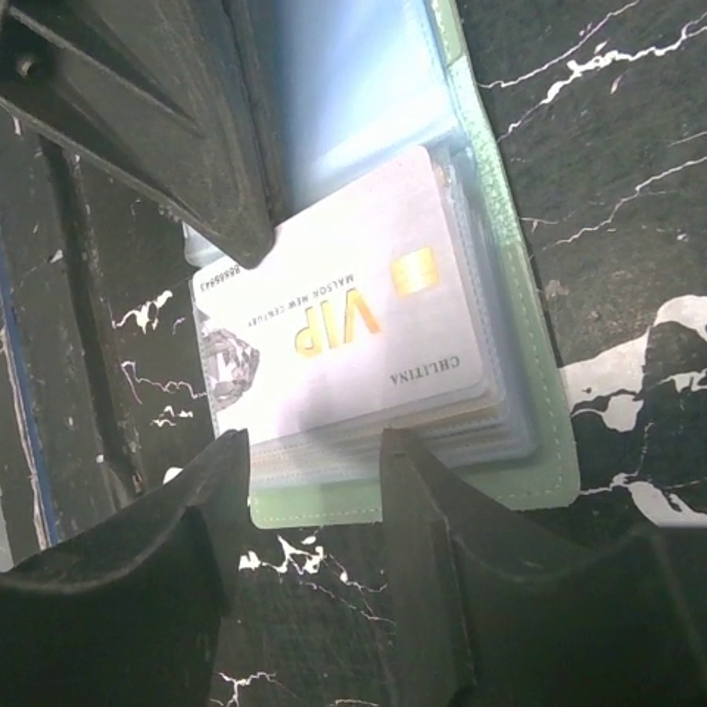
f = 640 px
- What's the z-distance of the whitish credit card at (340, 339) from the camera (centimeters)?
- Roughly 15.9 cm.
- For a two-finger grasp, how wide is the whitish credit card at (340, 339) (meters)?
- Roughly 0.054 m.
